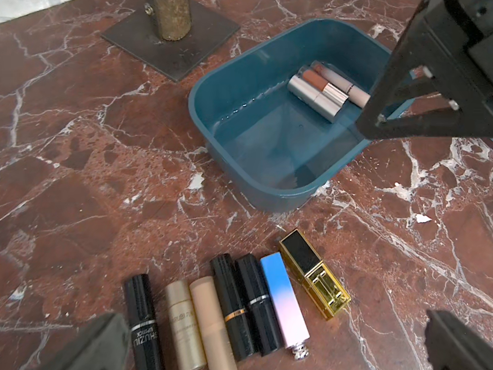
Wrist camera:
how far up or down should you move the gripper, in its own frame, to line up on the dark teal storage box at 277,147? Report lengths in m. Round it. The TCP, moving up or down in the gripper frame to center on the dark teal storage box at 277,147, needs to go 0.07 m down.
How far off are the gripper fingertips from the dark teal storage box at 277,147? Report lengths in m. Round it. The fingertips are 0.28 m from the dark teal storage box at 277,147.
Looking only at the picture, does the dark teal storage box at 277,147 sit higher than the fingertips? Yes.
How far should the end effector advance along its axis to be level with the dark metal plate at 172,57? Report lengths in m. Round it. Close to 0.37 m.
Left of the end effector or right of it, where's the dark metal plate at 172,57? The dark metal plate at 172,57? left.
